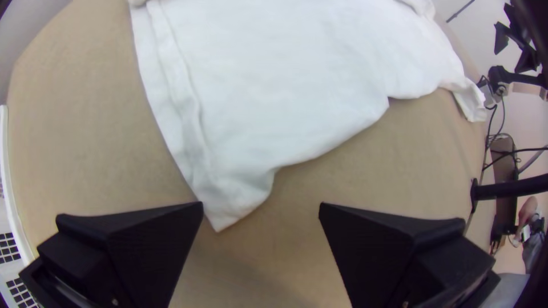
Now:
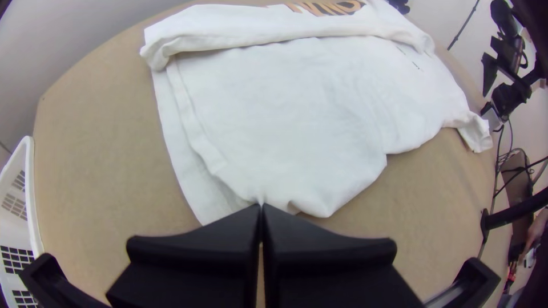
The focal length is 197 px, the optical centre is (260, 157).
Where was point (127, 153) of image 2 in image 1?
[98, 92]
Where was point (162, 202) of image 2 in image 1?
[135, 141]
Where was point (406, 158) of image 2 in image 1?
[405, 107]
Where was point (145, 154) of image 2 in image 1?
[118, 90]
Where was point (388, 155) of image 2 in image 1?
[389, 99]
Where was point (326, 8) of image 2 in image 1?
out of view
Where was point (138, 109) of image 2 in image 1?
[113, 45]
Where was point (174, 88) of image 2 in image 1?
[154, 20]
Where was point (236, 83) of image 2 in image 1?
[223, 12]
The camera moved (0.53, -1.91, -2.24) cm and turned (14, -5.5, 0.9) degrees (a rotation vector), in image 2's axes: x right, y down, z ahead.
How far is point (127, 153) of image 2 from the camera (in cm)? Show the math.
Same point in image 1: (98, 92)
Lens distortion: too large to triangulate
Depth ≈ 17.5 cm
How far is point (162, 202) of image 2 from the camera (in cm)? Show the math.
Same point in image 1: (135, 141)
Lens distortion: too large to triangulate
Depth ≈ 15.9 cm
